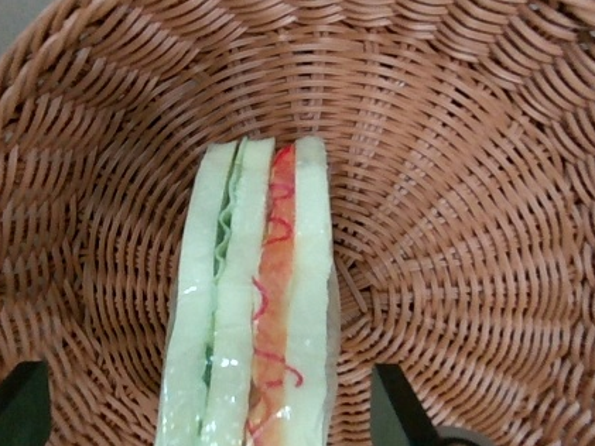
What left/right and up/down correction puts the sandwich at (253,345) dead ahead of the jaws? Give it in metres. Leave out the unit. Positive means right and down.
0.012, -0.007
